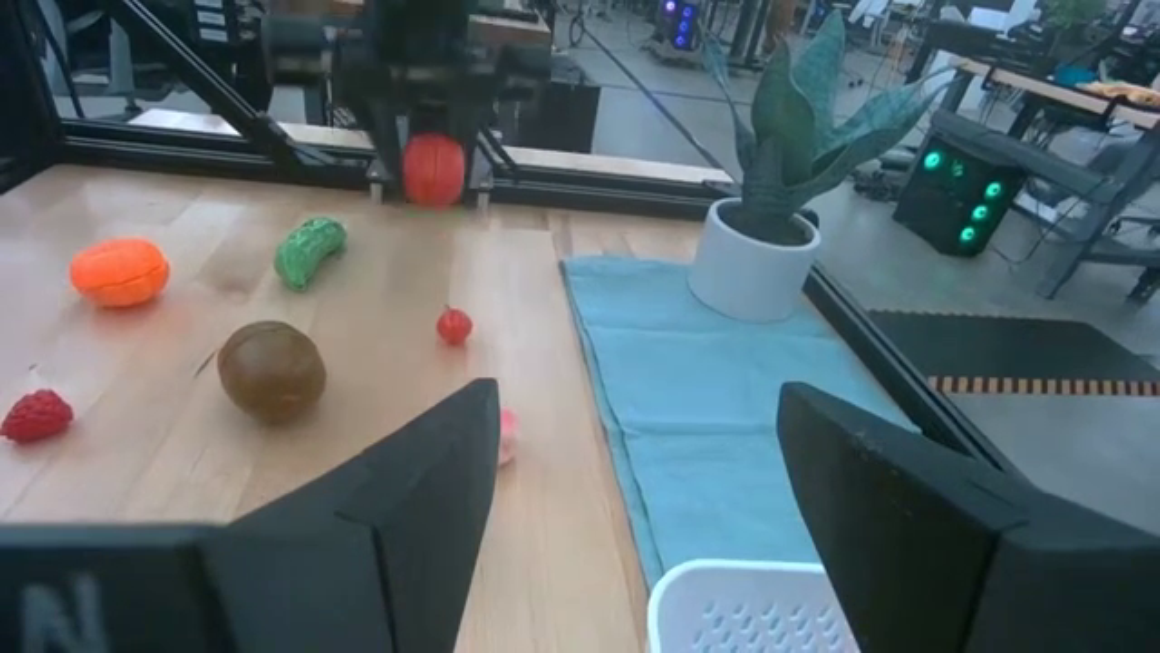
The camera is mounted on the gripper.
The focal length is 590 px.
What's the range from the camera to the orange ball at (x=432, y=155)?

About 36.6 centimeters.

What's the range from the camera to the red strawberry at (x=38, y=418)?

About 29.4 centimeters.

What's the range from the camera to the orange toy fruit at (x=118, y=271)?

About 37.8 centimeters.

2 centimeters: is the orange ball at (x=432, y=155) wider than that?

Yep.

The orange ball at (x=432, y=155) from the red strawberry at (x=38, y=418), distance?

About 24.7 centimeters.

